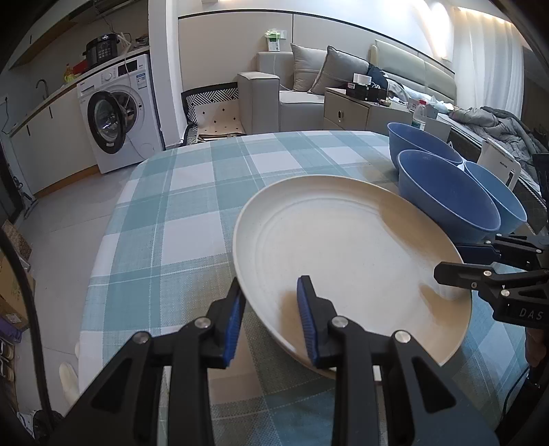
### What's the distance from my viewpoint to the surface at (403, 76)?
Approximately 162.4cm.

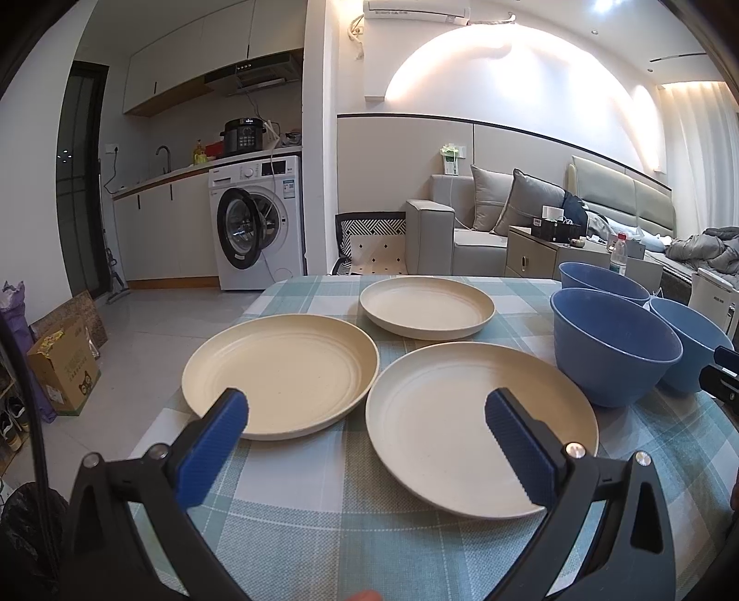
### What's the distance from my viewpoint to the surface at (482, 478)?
Approximately 16.0cm.

